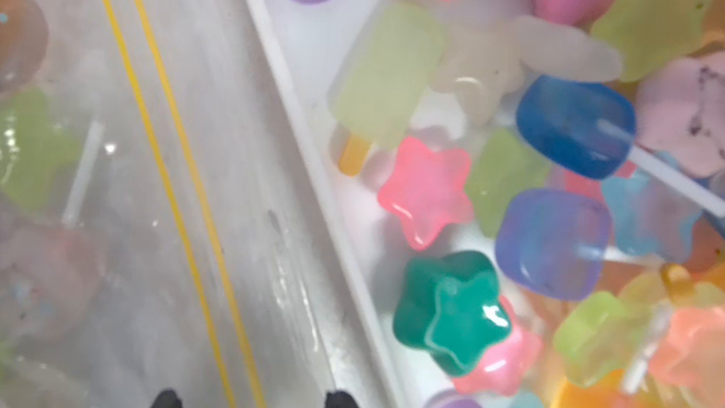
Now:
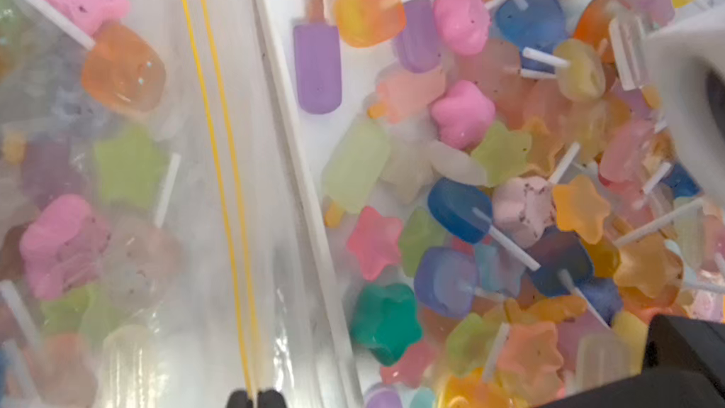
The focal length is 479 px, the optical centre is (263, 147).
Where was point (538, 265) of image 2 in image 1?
out of view
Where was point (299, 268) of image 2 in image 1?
[312, 237]
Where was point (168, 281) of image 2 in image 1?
[116, 272]
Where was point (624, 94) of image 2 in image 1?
out of view
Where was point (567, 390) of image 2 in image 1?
out of view
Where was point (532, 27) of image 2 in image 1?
out of view
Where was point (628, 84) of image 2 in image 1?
out of view
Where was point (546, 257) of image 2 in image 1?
out of view
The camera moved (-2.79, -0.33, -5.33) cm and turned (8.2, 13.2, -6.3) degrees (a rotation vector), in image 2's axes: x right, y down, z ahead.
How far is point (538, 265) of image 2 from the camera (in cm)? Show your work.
Match in image 1: out of view, so can't triangulate
Estimated depth ≈ 15.9 cm
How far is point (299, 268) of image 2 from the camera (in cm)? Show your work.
Match in image 1: (312, 237)
Lens distortion: small, but non-square pixels can throw off triangulation
Estimated depth ≈ 15.5 cm
